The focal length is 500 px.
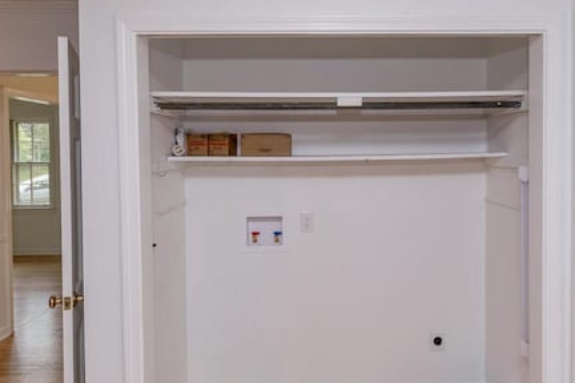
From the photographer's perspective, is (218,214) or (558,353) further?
(218,214)

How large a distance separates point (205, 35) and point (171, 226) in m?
1.11

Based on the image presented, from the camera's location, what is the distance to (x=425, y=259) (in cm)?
301

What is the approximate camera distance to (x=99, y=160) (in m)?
2.14

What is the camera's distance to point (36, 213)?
8.24 meters

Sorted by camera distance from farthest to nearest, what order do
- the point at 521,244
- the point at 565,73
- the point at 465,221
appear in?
the point at 465,221
the point at 521,244
the point at 565,73

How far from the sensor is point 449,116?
2888mm

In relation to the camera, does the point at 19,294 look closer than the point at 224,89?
No

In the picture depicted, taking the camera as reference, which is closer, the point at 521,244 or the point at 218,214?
the point at 521,244

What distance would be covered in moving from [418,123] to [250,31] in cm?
130

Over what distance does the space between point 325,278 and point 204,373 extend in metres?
0.94

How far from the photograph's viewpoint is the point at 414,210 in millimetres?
2986

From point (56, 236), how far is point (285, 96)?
7.00 meters

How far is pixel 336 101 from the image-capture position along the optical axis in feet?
8.20

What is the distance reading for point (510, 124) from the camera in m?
2.52

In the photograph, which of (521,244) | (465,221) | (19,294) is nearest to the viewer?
(521,244)

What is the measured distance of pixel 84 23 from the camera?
2095 mm

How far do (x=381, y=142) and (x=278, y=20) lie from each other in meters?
1.18

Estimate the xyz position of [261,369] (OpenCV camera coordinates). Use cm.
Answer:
(-15, 108, 313)

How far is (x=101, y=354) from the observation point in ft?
7.22

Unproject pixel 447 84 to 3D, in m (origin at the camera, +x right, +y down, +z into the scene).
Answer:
(0.97, -0.65, 2.91)

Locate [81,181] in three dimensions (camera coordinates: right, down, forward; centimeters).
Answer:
(-85, -5, 217)

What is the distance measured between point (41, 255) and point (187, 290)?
6031mm
